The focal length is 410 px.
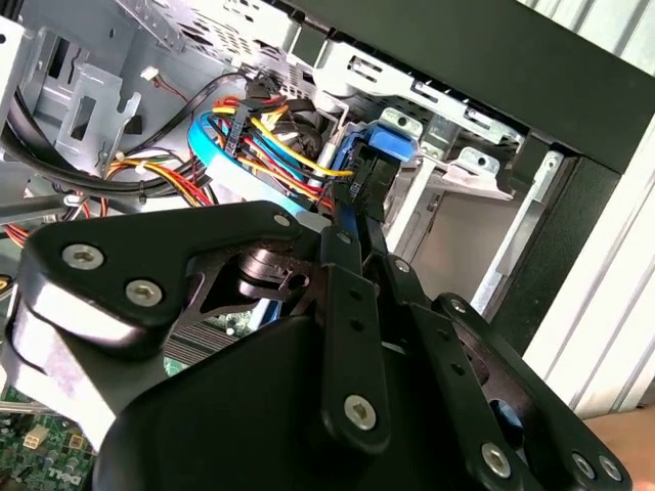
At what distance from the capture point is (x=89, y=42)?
238mm

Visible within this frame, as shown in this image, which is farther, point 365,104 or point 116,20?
point 116,20

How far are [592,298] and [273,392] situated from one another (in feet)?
1.260

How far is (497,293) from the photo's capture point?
0.539 ft

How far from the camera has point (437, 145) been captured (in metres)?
0.170

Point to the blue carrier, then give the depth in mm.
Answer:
(388, 151), 161 mm

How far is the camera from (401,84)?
0.486 ft

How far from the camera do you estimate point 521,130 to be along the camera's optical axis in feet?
0.509

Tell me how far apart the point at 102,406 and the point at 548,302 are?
0.158 meters

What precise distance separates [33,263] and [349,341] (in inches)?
2.20

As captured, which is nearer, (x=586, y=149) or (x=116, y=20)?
(x=586, y=149)

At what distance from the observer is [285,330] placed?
8.4 cm

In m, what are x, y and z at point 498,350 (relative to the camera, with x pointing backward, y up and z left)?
(-0.110, -0.029, -0.047)

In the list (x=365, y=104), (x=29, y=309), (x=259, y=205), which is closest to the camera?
(x=29, y=309)

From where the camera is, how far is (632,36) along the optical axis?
0.320 metres

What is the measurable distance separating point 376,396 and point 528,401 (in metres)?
0.049

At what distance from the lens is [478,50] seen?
5.64 inches

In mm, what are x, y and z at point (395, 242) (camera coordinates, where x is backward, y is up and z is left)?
(-175, 0, -30)
